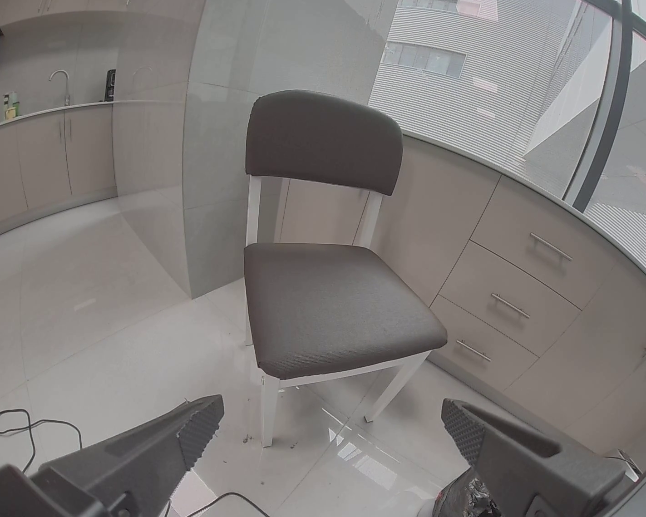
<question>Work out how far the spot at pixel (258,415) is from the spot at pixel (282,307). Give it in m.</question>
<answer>0.451 m.</answer>
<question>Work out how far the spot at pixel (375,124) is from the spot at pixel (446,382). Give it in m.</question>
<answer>0.993 m.</answer>
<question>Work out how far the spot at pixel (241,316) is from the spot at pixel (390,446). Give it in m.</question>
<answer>0.737 m.</answer>
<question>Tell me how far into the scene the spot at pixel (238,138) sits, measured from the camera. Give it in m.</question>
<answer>0.766 m.</answer>
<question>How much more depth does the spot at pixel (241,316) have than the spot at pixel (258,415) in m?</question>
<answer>0.331 m.</answer>
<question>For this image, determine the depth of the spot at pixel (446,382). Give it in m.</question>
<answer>0.843 m.</answer>
